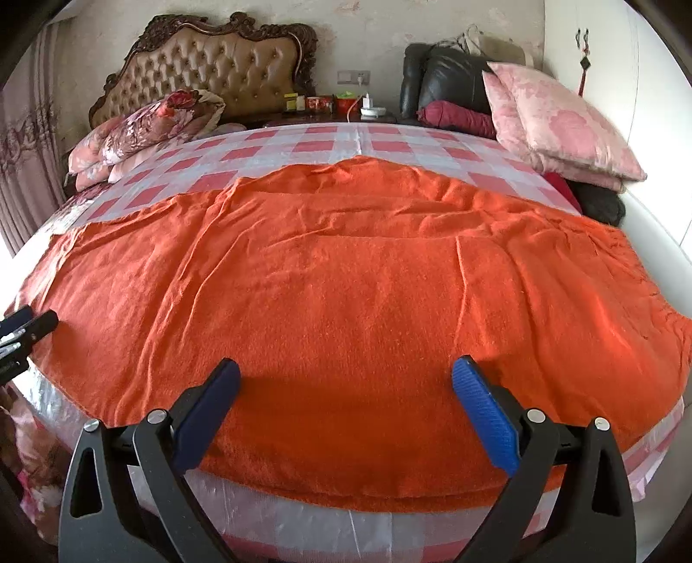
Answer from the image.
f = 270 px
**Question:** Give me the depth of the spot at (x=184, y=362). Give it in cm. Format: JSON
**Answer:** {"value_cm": 11.2}

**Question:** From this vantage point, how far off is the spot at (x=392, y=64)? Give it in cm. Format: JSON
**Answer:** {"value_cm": 105.7}

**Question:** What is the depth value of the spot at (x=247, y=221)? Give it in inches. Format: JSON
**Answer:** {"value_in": 7.5}

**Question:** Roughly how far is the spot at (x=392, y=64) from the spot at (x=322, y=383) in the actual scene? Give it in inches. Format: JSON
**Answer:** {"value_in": 62.5}

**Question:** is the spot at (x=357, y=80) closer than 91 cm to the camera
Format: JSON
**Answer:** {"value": false}

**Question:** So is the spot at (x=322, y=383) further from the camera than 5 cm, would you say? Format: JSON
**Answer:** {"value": true}

